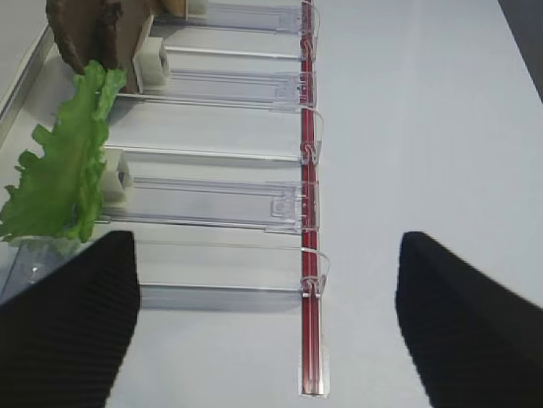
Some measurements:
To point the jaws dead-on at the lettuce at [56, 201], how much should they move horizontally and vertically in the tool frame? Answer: 108 millimeters to the left, then 43 millimeters down
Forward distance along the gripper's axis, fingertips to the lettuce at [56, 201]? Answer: 116 millimeters
